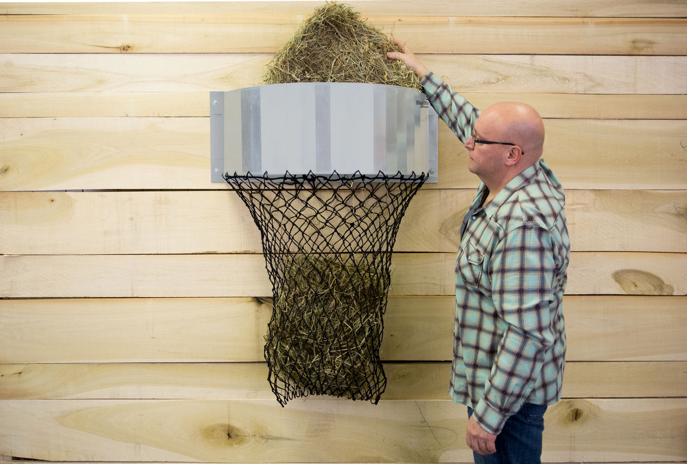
In the comparison between the black hay net at x=327, y=275 and the plaid shirt, the closer to the camera is the plaid shirt.
Tip to tip, the black hay net at x=327, y=275 measures about 0.74 meters.
The true length of the plaid shirt, not its pixel size, is 0.89 meters.
Judging true size, the larger of the gray metal panel at x=324, y=130 and the eyeglasses is the gray metal panel.
As the crow flies, the black hay net at x=327, y=275 to the eyeglasses at x=492, y=143 is 0.71 meters.
